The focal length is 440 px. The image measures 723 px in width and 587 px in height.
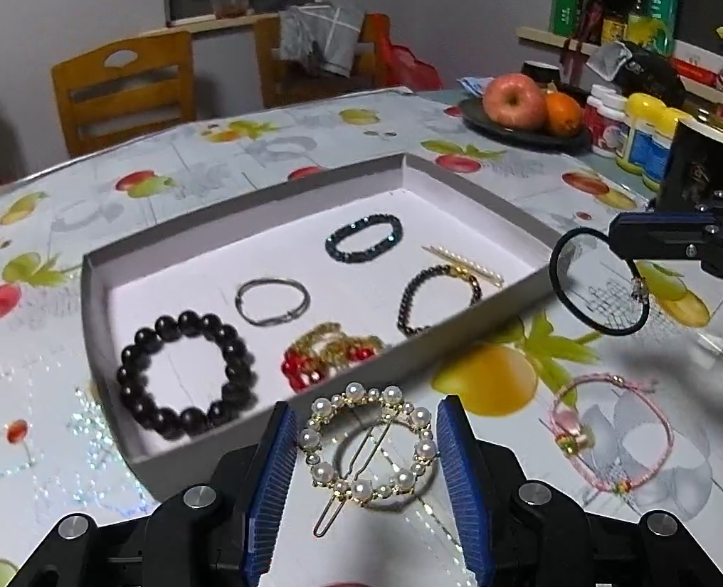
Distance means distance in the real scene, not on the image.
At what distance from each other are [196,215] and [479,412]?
24.1 centimetres

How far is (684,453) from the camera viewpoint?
18.1 cm

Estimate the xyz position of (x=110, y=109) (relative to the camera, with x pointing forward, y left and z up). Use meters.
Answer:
(1.000, 0.700, 0.517)

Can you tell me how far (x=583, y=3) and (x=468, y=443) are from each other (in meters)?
1.23

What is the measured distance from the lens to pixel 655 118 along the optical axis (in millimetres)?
440

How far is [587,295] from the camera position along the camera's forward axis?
0.957 ft

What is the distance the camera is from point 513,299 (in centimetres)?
24.7

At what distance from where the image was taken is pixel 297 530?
16.5cm

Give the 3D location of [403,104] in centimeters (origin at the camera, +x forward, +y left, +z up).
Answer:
(68.5, -7.0, 31.8)

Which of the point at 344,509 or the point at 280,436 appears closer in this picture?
the point at 280,436

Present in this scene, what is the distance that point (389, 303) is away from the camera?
282 millimetres

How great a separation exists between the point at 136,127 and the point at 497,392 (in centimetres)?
124.6

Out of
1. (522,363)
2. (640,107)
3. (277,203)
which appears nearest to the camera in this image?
(522,363)

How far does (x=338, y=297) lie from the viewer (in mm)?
286

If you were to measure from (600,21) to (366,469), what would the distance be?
1171mm

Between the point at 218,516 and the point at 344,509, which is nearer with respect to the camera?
the point at 218,516

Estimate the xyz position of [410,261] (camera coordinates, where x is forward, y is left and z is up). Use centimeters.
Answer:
(31.8, -3.6, 2.3)

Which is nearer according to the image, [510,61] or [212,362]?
[212,362]

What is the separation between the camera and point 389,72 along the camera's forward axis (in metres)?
1.25

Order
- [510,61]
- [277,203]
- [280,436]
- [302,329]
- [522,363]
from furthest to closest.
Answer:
[510,61] > [277,203] > [302,329] > [522,363] > [280,436]

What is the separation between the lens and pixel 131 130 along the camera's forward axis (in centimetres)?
106.9

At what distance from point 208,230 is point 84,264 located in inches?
3.93

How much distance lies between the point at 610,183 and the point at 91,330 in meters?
0.55
